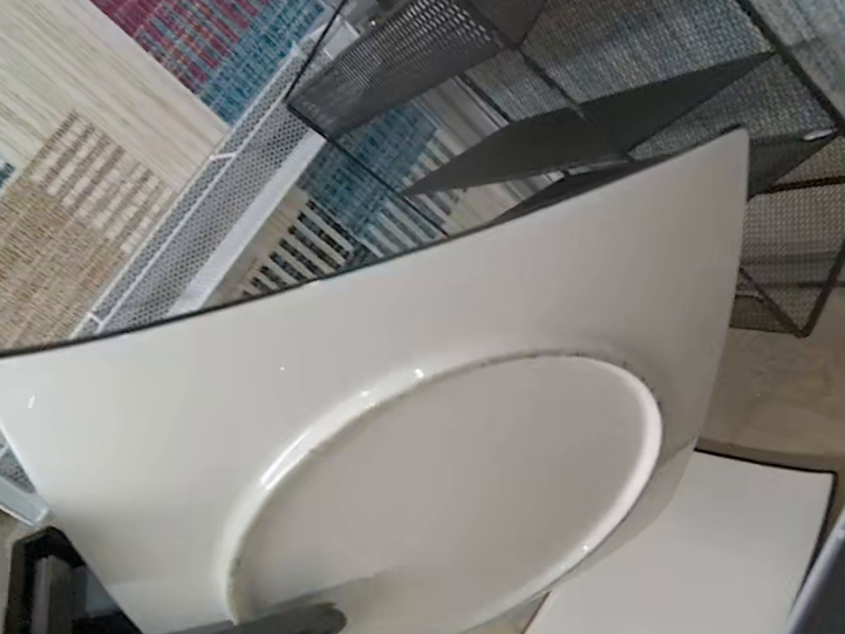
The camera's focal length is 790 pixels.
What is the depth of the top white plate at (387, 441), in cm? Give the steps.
Real size: about 19.8 cm
Edges: (73, 542), (722, 346)
Size in pixels = sqrt((722 - 73)^2 + (542 - 346)^2) = 678 px
Distance = focal length * real size / size in pixels = 790 * 19.8 / 678 = 23.1 cm
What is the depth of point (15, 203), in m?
0.645
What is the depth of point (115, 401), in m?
0.195
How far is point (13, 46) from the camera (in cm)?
63.7
